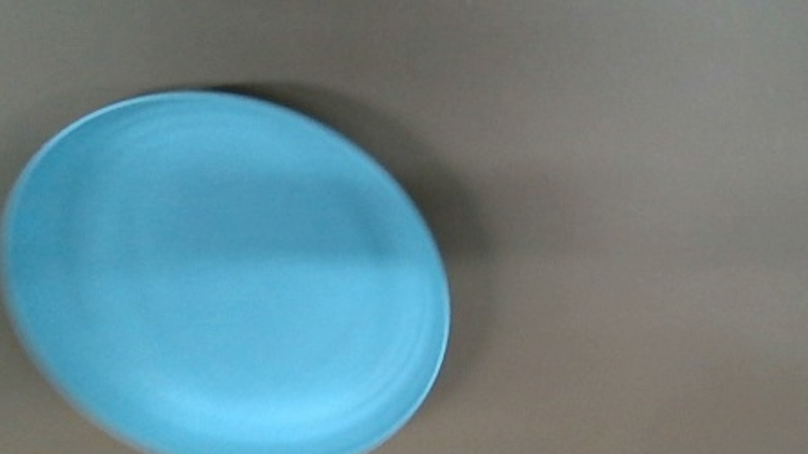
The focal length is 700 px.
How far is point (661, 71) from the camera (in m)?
0.280
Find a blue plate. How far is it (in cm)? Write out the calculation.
Position in the image: (222, 281)
Endpoints: (19, 181), (430, 386)
Size in pixels = sqrt((430 - 19)^2 + (386 - 181)^2) = 459 px
Actual size ≈ 20.7 cm
Depth = focal length * actual size / size in pixels = 700 * 20.7 / 459 = 31.6 cm
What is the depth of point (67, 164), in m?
0.306
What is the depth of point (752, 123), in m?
0.288
